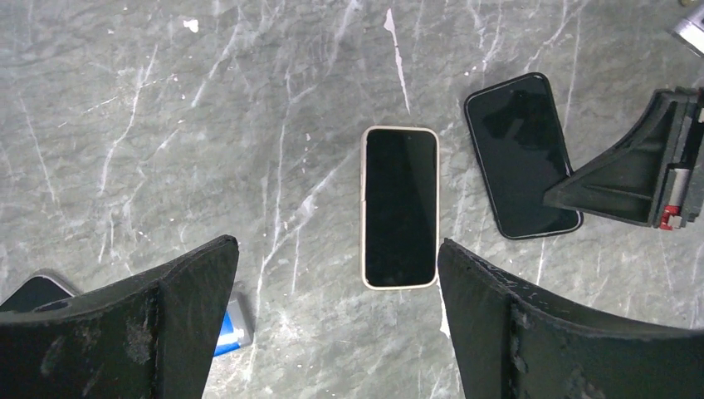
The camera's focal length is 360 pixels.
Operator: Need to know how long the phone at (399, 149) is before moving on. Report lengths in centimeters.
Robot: approximately 15.1cm
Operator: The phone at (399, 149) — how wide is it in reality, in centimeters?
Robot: approximately 7.5cm
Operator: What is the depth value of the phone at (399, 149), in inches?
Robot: approximately 13.2in
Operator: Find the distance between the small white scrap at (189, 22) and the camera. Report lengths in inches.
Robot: approximately 12.0in
